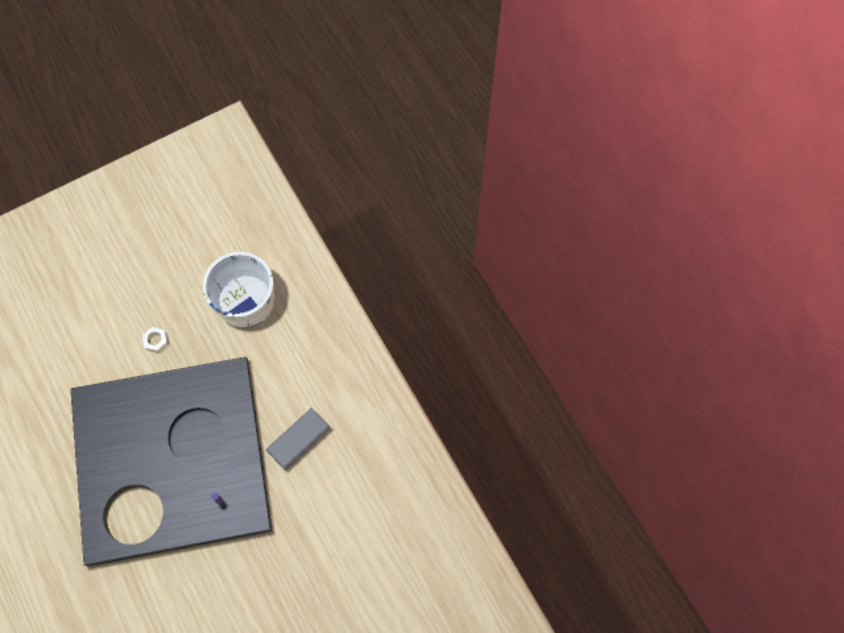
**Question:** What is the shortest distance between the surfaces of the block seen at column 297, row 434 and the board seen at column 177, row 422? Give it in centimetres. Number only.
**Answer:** 0.5

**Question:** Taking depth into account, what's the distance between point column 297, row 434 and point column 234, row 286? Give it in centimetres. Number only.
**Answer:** 15.0

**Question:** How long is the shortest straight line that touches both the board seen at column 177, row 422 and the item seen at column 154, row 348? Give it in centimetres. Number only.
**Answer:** 2.1

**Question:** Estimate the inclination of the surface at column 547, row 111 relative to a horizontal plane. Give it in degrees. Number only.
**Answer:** 90

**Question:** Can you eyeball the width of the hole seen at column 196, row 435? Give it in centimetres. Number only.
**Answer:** 4.7

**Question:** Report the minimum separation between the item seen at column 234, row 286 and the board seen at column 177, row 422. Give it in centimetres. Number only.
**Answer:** 2.8

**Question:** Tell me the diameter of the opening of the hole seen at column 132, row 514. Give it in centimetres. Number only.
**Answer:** 4.9

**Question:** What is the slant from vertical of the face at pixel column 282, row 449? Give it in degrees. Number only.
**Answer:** 90

